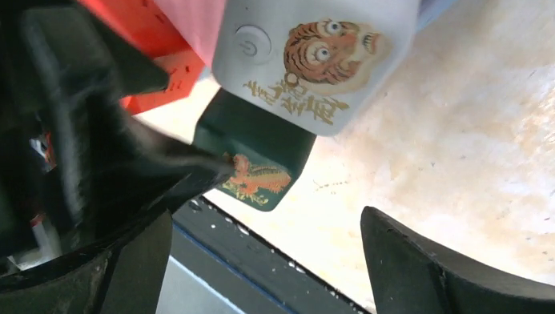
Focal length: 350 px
From the camera's point of view, is point 229,175 or point 144,172 farther away?
Answer:
Point 229,175.
Roughly how far is point 229,175 from point 144,172 in the actual scene, in m?
Answer:
0.057 m.
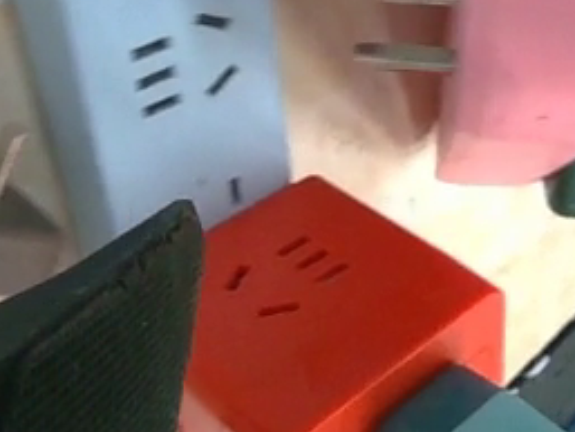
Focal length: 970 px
From the camera's point of view, is point 54,130 or point 338,70 farther away?
Answer:
Point 338,70.
Roughly how far is point 83,186 from point 432,271 in the actual scene, in m?
Answer:
0.072 m.
